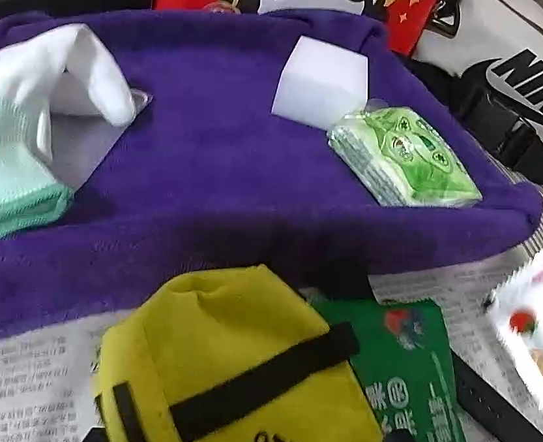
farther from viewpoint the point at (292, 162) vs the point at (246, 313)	point at (292, 162)
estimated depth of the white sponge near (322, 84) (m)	0.22
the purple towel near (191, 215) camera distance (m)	0.13
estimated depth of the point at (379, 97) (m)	0.28
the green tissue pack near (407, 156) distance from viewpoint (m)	0.19
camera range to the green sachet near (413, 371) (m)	0.13
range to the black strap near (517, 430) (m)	0.14
